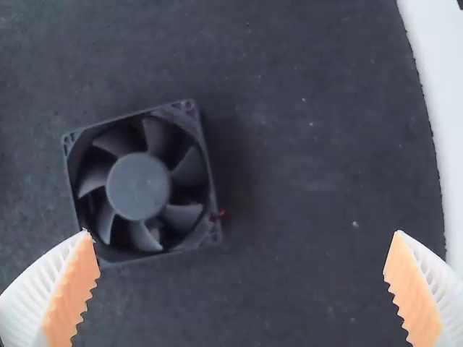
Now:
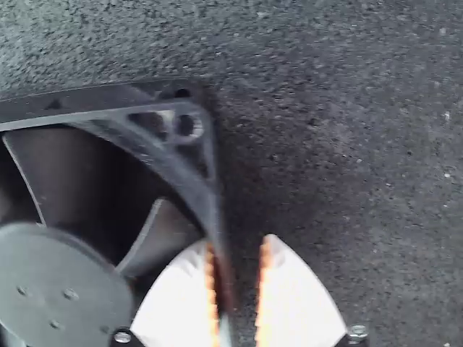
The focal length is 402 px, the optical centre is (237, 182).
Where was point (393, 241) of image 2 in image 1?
[295, 159]
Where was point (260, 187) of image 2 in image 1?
[231, 144]
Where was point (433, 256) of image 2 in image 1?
[319, 165]
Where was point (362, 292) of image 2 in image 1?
[289, 190]
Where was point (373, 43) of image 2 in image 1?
[264, 80]
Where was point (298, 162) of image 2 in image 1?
[244, 131]
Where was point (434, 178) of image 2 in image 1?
[304, 127]
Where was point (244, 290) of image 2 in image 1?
[233, 198]
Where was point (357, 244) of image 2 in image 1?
[278, 164]
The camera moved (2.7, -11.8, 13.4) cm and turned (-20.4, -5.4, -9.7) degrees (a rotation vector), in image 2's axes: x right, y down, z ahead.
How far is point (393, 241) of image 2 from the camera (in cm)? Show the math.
In image 1: (295, 159)
Lens distortion: too large to triangulate
Estimated depth ~ 11.3 cm
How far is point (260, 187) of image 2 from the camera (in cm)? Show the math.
In image 1: (231, 144)
Lens distortion: small
Corrected for the turn = (231, 144) rotated by (20.4, 5.4, 9.7) degrees = (291, -9)
Parallax in y = -9 - 187 = -196 px
Pixels from centre = -9 - 182 = -191 px
Depth = (focal length * move down - pixels from centre * move ahead) / parallax = (402 * (-11.8) - (-191) * 13.4) / (-196) = (-4743.6 - (-2559.4)) / (-196) = -2184.2 / (-196) = 11.1 cm
